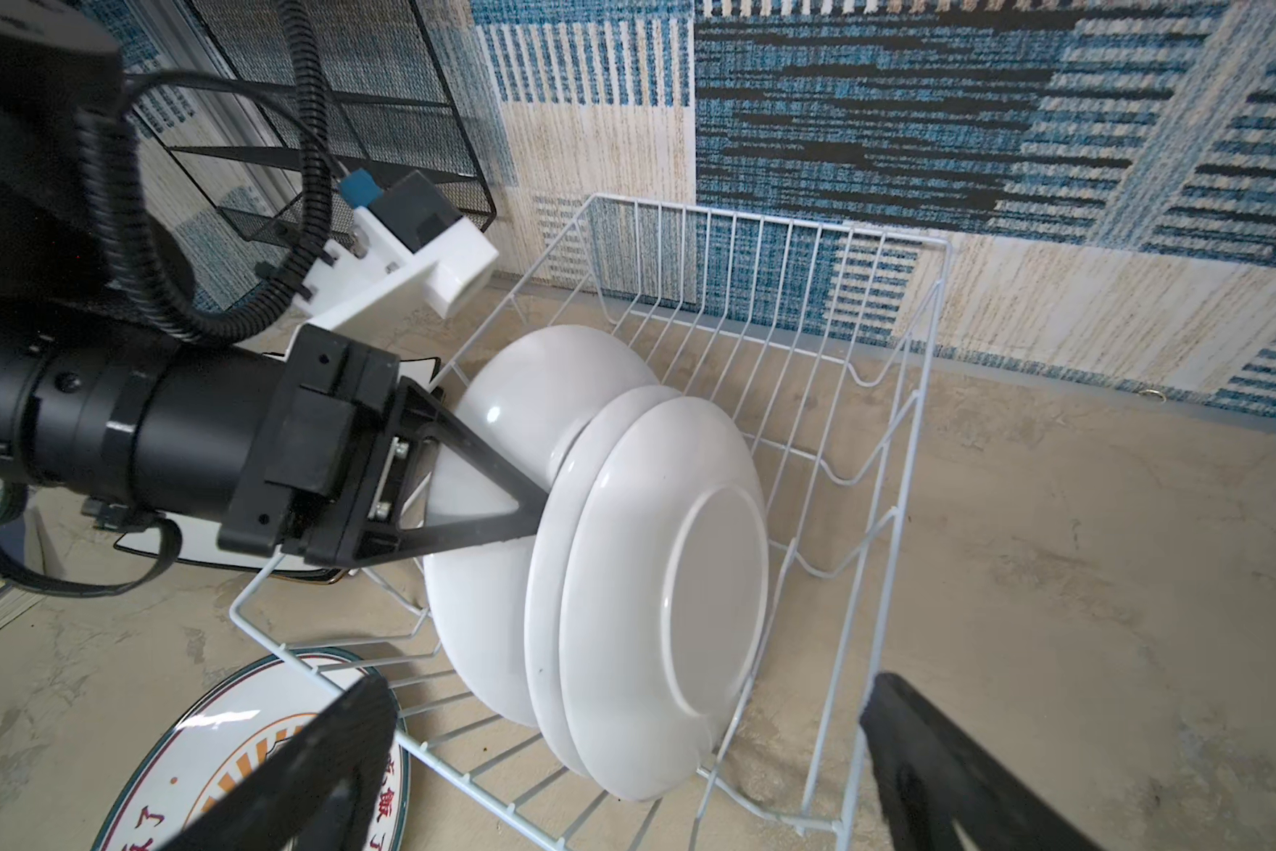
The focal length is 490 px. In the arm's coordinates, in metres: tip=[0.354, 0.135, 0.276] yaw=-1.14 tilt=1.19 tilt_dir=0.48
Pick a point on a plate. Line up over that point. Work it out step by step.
Plate: pixel (258, 709)
Where the gripper would land: (682, 827)
Gap right in the picture ≈ -0.293 m
Gap up in the picture ≈ 0.067 m
Picture right, in the arm's axes = (cos(yaw), sin(yaw)) = (cos(-1.14), sin(-1.14)) = (0.418, -0.909)
Picture up, in the arm's axes = (-sin(yaw), cos(yaw)) = (0.909, 0.418)
Move = gap right * picture right + gap up * picture up = -0.293 * (0.418, -0.909) + 0.067 * (0.909, 0.418) = (-0.062, 0.294) m
Target = tip + move = (0.354, 0.135) + (-0.062, 0.294) = (0.292, 0.429) m
Length of the move = sqrt((-0.062)^2 + 0.294^2) = 0.300 m
Lined up before the move (within 0.02 m)? 0.300 >= 0.02, so no
